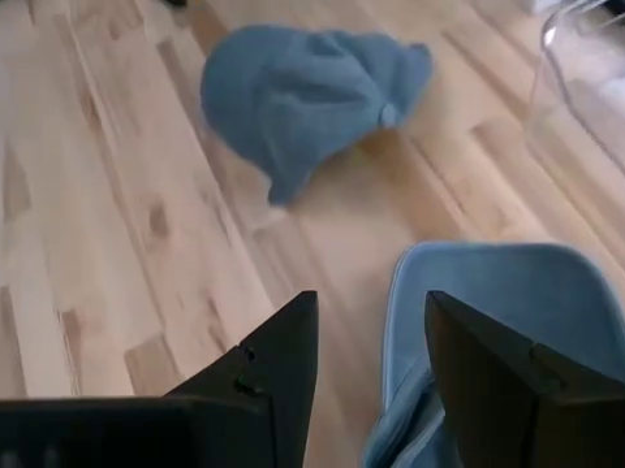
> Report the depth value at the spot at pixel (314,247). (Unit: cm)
36.3 centimetres
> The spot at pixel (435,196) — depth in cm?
35.6 centimetres
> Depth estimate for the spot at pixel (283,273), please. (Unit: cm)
36.0 centimetres
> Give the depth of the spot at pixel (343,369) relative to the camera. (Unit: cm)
32.1 centimetres
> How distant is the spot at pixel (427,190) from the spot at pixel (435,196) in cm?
0.9 centimetres
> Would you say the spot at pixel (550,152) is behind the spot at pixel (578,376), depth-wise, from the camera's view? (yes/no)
yes
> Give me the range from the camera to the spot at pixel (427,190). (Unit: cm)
35.9 centimetres
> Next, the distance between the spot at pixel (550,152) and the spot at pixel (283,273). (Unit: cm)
24.8 centimetres
